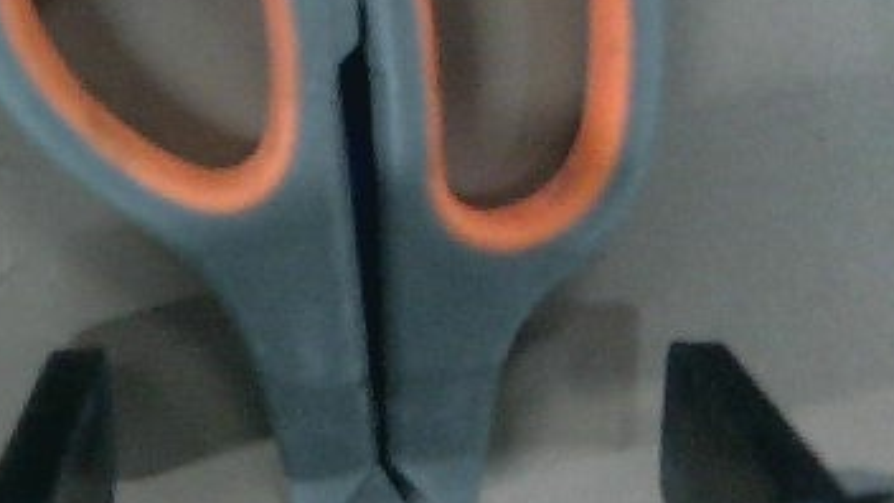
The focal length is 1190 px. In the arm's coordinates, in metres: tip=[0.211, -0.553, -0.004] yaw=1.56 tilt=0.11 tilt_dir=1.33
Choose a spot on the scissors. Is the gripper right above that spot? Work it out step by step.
Scissors: at (382, 433)
Where the gripper would land: (391, 389)
Error right in the image ~ -0.003 m
Error up in the image ~ -0.002 m
Image right, in the arm's axes = (cos(yaw), sin(yaw)) = (cos(1.56), sin(1.56)) = (0.011, 1.000)
Image up, in the arm's axes = (-sin(yaw), cos(yaw)) = (-1.000, 0.011)
Move = error right * image right + error up * image up = -0.003 * (0.011, 1.000) + (-0.002) * (-1.000, 0.011) = (0.002, -0.003) m
Target = tip + move = (0.211, -0.553) + (0.002, -0.003) = (0.213, -0.556) m
Length of the move = sqrt(0.002**2 + (-0.003)**2) = 0.004 m
Lined up (within 0.02 m)? 0.004 < 0.02, so yes
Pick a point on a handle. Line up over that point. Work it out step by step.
Handle: at (468, 268)
Where the gripper would land: (391, 389)
Error right in the image ~ 0.007 m
Error up in the image ~ 0.022 m
Image right, in the arm's axes = (cos(yaw), sin(yaw)) = (cos(1.56), sin(1.56)) = (0.011, 1.000)
Image up, in the arm's axes = (-sin(yaw), cos(yaw)) = (-1.000, 0.011)
Move = error right * image right + error up * image up = 0.007 * (0.011, 1.000) + 0.022 * (-1.000, 0.011) = (-0.022, 0.007) m
Target = tip + move = (0.211, -0.553) + (-0.022, 0.007) = (0.189, -0.546) m
Length of the move = sqrt((-0.022)**2 + 0.007**2) = 0.023 m
Lined up before the move (within 0.02 m)? 0.023 >= 0.02, so no
